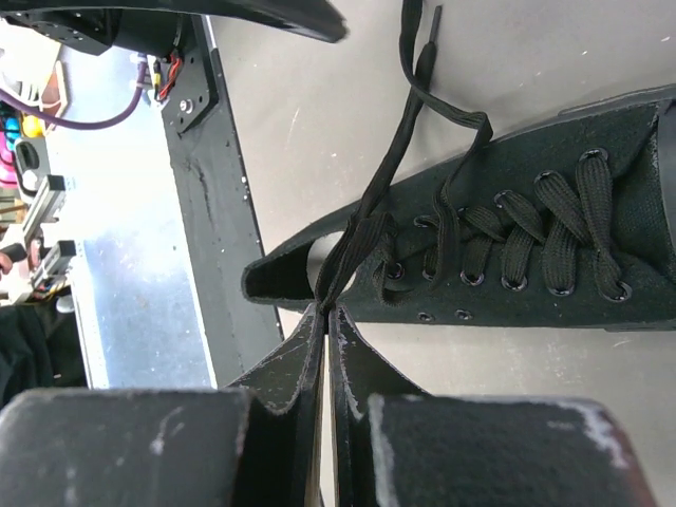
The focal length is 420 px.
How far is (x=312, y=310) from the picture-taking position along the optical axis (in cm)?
13.4

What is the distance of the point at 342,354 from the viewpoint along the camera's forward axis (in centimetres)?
9.8

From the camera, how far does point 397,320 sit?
20.7cm

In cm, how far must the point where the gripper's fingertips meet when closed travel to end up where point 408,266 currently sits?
4.6

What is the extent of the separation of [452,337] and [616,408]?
0.082 m

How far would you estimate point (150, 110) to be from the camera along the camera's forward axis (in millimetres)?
468

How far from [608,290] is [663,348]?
0.058 m

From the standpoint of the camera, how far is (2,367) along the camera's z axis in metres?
0.875

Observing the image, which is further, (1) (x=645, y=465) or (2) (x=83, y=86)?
(2) (x=83, y=86)

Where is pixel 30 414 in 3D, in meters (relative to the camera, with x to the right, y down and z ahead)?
(-0.025, 0.013, 0.034)

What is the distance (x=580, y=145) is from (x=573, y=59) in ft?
0.188

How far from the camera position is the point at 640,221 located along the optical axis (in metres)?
0.132

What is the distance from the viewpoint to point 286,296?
249mm

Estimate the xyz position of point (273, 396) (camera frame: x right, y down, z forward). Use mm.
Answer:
(-11, 24, 71)

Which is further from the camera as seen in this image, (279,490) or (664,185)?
(664,185)

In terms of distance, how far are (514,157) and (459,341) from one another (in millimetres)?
108

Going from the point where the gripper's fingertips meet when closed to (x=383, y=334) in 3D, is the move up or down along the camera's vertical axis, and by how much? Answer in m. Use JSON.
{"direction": "down", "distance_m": 0.030}

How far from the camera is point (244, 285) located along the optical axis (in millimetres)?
238

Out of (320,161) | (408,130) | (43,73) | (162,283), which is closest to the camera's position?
(408,130)

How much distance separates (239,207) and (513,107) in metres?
0.241

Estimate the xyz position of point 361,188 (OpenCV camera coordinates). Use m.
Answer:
(0.016, -0.045, 0.270)

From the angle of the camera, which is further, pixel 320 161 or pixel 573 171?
pixel 320 161

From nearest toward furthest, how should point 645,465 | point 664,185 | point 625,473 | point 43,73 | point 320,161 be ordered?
1. point 625,473
2. point 664,185
3. point 645,465
4. point 320,161
5. point 43,73

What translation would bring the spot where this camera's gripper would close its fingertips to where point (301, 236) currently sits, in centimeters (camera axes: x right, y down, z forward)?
(-1.6, -3.1, 7.5)

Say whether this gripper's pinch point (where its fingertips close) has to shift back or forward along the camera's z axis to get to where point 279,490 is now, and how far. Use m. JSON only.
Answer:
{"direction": "back", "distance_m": 0.100}

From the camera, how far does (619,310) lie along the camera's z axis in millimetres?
142

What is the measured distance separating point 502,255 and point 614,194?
41mm
